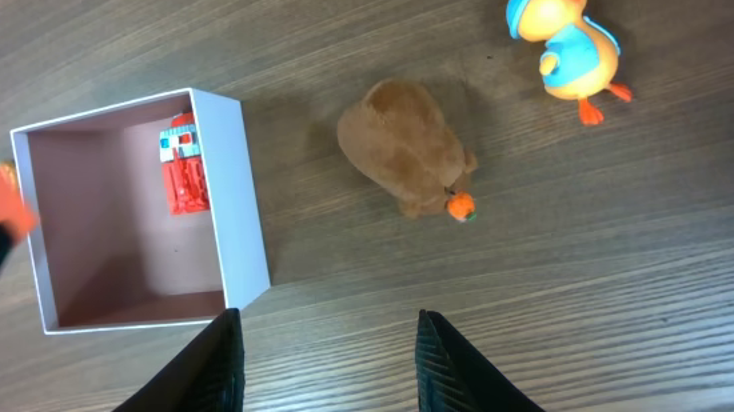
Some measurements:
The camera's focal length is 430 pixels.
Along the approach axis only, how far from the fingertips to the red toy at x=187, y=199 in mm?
259 millimeters

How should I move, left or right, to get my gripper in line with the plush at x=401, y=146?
right

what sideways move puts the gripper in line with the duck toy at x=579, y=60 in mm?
right 180 millimeters

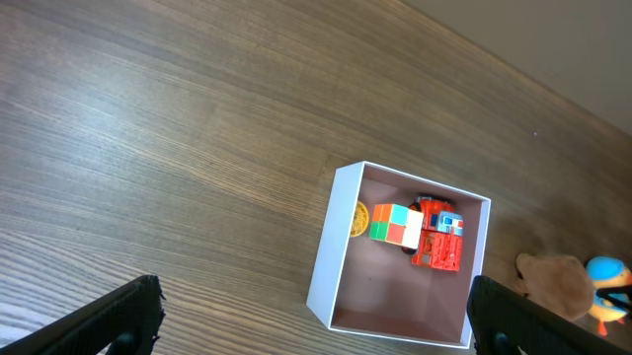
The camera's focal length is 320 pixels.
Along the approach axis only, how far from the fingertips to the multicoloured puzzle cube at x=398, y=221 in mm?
281 millimeters

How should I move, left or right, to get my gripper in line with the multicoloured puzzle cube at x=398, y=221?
right

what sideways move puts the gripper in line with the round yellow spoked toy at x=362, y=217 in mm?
right 65 millimeters

